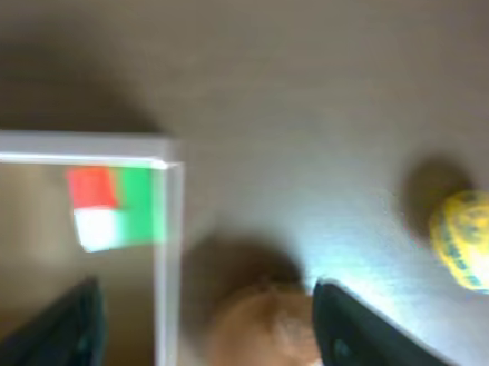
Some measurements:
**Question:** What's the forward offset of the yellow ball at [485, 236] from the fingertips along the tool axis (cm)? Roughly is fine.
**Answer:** About 13 cm, forward only.

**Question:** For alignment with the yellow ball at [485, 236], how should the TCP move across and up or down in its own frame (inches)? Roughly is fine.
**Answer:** It's 7 in right and 3 in down in the gripper's frame.

